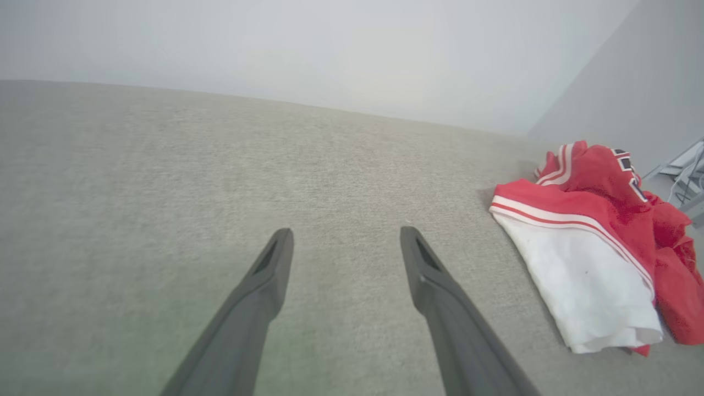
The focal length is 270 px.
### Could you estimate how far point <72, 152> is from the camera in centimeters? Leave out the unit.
19.1

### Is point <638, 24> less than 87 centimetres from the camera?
yep

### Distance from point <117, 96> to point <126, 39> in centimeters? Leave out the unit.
17.8

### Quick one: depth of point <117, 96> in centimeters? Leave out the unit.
24.4

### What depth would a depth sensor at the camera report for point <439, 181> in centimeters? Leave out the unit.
26.6

